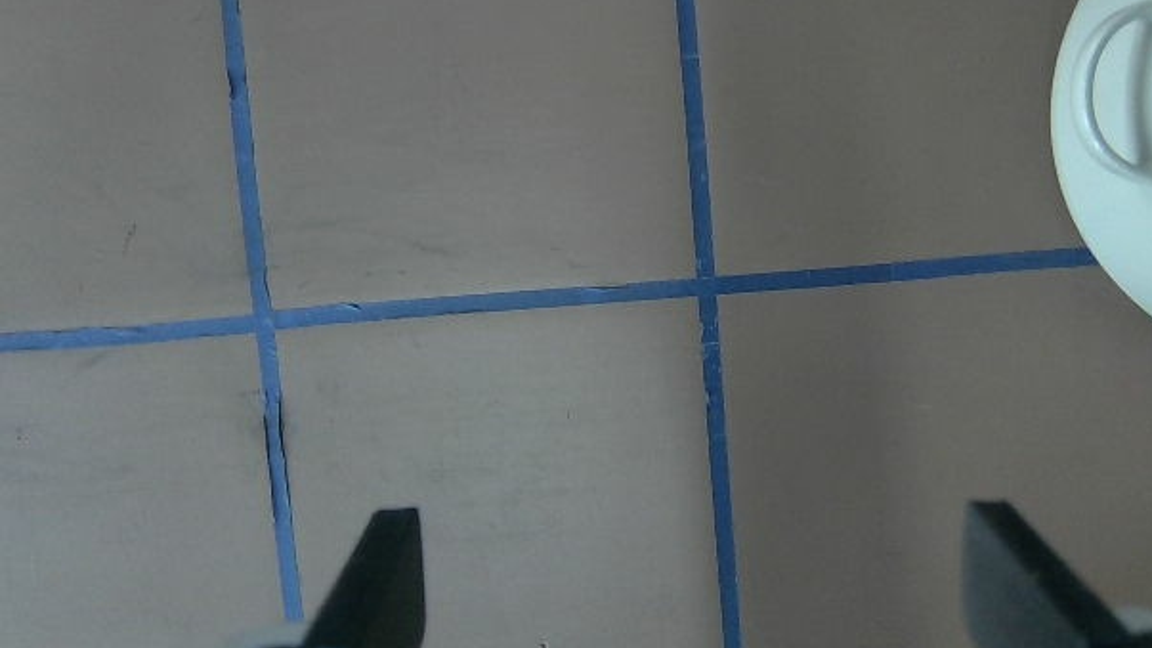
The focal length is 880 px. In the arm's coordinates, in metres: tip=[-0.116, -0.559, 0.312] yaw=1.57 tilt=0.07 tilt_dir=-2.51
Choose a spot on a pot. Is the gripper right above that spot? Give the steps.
Pot: pixel (1139, 69)
Spot straight below the gripper: (666, 288)
Offset right in the picture ≈ 0.185 m
Offset up in the picture ≈ 0.100 m
Picture right, in the arm's axes = (cos(yaw), sin(yaw)) = (cos(1.57), sin(1.57)) = (0.001, 1.000)
Picture up, in the arm's axes = (-sin(yaw), cos(yaw)) = (-1.000, 0.001)
Move = offset right * picture right + offset up * picture up = 0.185 * (0.001, 1.000) + 0.100 * (-1.000, 0.001) = (-0.100, 0.185) m
Target = tip + move = (-0.116, -0.559) + (-0.100, 0.185) = (-0.216, -0.374) m
Length of the move = sqrt((-0.100)^2 + 0.185^2) = 0.210 m
Lined up (within 0.02 m)? 0.210 >= 0.02, so no
